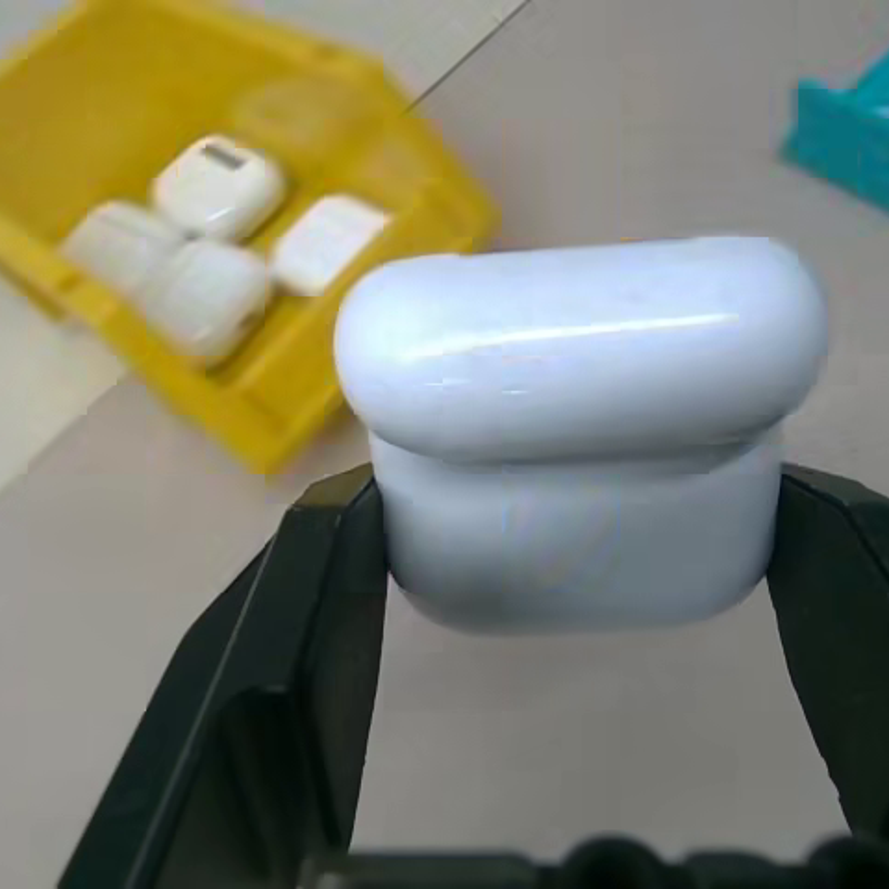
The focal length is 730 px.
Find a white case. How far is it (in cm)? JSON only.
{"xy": [580, 434], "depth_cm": 7.4}
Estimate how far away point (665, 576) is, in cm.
8.6
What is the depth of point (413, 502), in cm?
8.3
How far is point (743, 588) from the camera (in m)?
0.089
